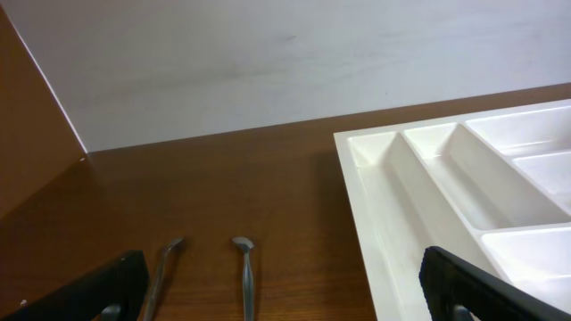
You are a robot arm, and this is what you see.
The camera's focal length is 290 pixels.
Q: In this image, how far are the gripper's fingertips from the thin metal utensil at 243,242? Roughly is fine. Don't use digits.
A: Ten inches
